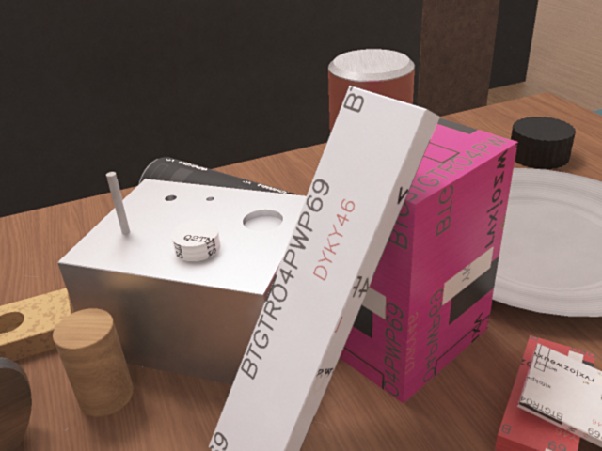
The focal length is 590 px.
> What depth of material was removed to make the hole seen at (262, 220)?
0.5 cm
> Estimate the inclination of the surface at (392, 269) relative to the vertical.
0°
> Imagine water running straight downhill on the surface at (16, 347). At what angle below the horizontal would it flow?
90°
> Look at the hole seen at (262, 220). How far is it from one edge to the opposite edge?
2.5 cm
